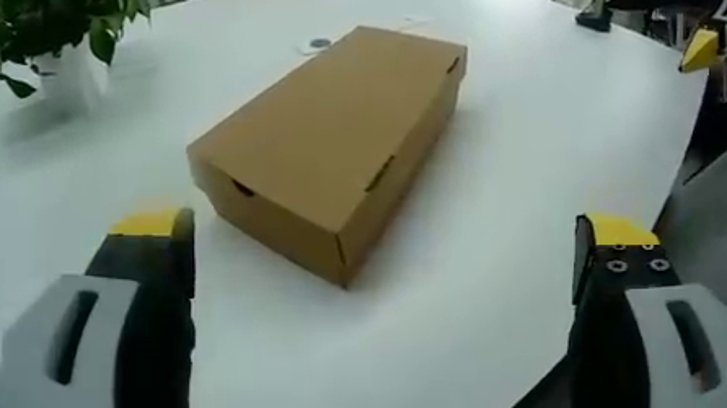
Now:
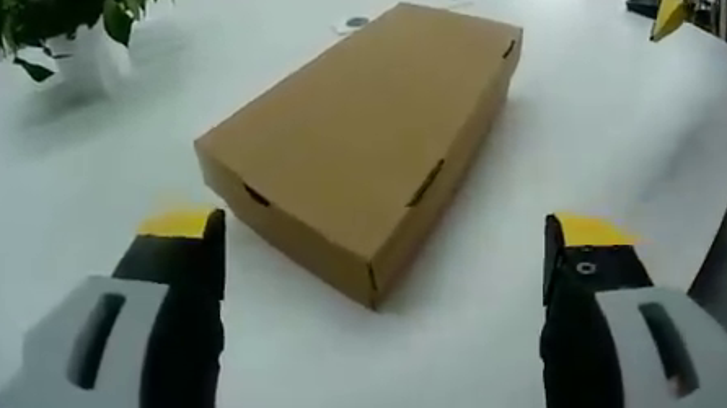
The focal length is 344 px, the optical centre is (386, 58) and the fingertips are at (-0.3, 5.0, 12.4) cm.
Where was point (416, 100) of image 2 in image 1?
[372, 109]
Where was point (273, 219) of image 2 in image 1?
[254, 210]
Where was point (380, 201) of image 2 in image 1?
[342, 186]
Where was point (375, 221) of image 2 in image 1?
[340, 202]
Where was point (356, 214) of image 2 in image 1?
[324, 197]
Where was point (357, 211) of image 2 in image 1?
[325, 194]
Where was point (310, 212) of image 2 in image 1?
[288, 199]
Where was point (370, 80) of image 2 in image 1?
[333, 94]
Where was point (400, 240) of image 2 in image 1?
[362, 221]
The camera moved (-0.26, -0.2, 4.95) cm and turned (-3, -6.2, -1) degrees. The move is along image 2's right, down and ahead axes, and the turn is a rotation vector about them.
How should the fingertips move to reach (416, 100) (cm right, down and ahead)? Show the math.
In image 1: (372, 109)
Lens distortion: small
Corrected for the turn = (372, 109) rotated by (3, 6.2, 1) degrees = (409, 91)
Shift in y = 91 − 100 = -9 px, too small to triangulate
Depth ≈ 25.4 cm
Right of the camera = (x − centre x) × depth / focal length = (416 − 386) × 25.4 / 344 = 2.2 cm
Down from the camera = (y − centre y) × depth / focal length = (100 − 58) × 25.4 / 344 = 3.1 cm
From the fingertips = (right, down, depth) − fingertips = (2.2, 3.1, 25.4) − (-0.3, 5.0, 12.4) = (2.5, -1.9, 13.0) cm
Is that point where the fingertips would close? no
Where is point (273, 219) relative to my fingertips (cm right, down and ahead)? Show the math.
In image 1: (254, 210)
Lens distortion: noticeable, but triangulation still works here
Corrected for the turn = (254, 210) rotated by (3, 6.2, 1) degrees = (295, 182)
Shift in y = 182 − 219 = -37 px
Pixels from centre = 182 − 58 = 124 px
Depth = (focal length × move down − pixels from centre × move ahead) / shift = (344 × (-0.2) − 124 × 4.95) / (-37) = (-68.8 − 613.8) / (-37) = -682.6 / (-37) = 18.4 cm
Right of the camera ≈ -6.9 cm
Down from the camera ≈ 9.7 cm
From the fingertips = (right, down, depth) − fingertips = (-6.9, 9.7, 18.4) − (-0.3, 5.0, 12.4) = (-6.6, 4.7, 6.0) cm
Is that point where the fingertips would close? no
